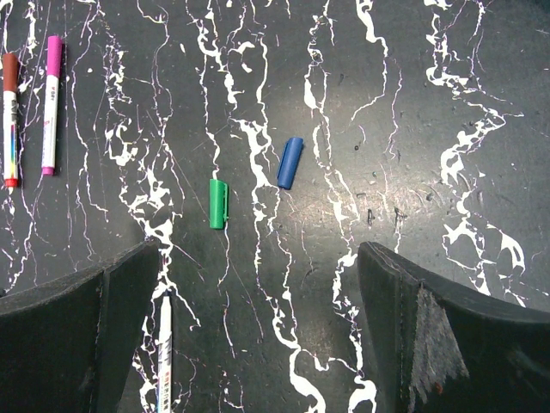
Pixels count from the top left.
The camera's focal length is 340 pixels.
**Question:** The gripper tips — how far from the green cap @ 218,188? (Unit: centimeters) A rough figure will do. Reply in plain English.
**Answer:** The green cap @ 218,188 sits 14 centimetres from the gripper's fingertips.

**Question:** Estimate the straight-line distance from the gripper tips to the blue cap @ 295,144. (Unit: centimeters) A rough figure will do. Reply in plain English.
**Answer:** Distance from the fingertips to the blue cap @ 295,144: 14 centimetres.

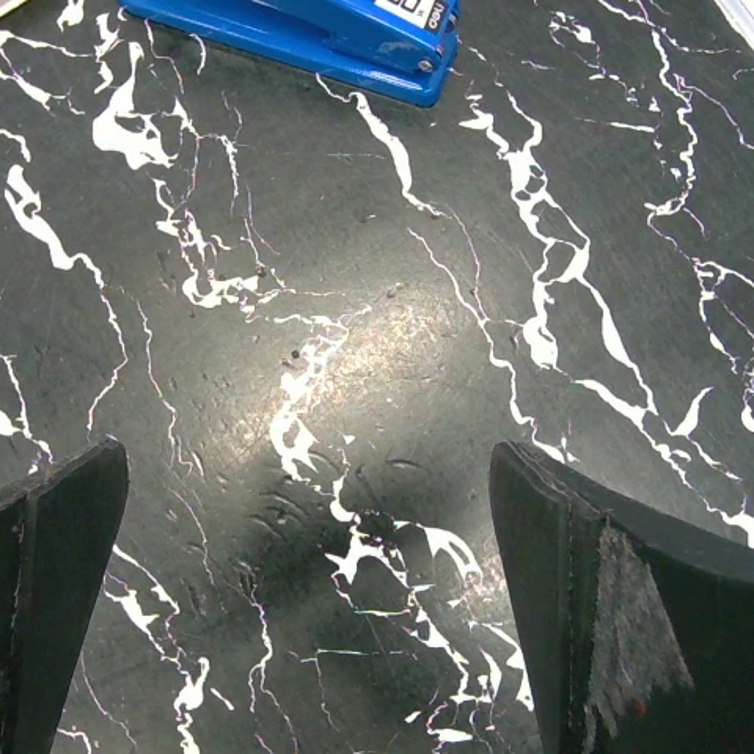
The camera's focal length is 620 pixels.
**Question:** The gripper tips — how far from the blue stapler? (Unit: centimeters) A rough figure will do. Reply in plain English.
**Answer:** The blue stapler sits 17 centimetres from the gripper's fingertips.

